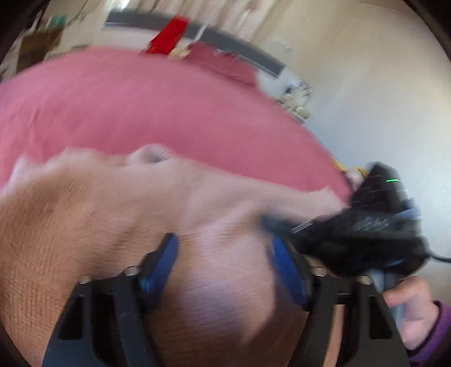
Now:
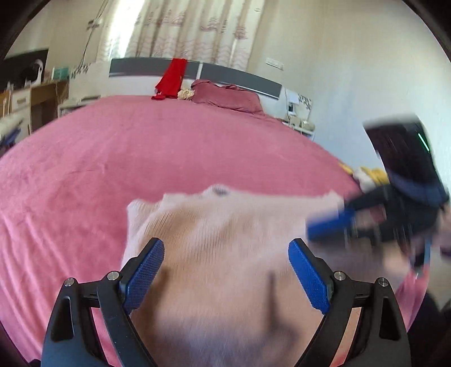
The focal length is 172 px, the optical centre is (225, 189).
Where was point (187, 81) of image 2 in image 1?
[185, 40]
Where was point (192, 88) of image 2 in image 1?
[188, 48]
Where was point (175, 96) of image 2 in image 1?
[167, 53]
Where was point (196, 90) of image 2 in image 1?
[192, 51]
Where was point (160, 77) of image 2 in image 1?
[157, 32]
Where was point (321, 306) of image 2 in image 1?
on the gripper
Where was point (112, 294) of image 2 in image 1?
on the gripper
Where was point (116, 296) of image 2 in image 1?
on the gripper
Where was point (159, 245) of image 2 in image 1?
on the gripper
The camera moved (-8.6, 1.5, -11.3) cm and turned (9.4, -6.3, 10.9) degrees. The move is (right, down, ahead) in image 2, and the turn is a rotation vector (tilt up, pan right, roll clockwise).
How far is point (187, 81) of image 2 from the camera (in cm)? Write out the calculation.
Match in image 1: (185, 40)
Lens distortion: too large to triangulate
Depth by eye ≈ 139.6 cm
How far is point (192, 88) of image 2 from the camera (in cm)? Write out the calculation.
Match in image 1: (188, 48)
Lens distortion: too large to triangulate
Depth by eye ≈ 136.1 cm
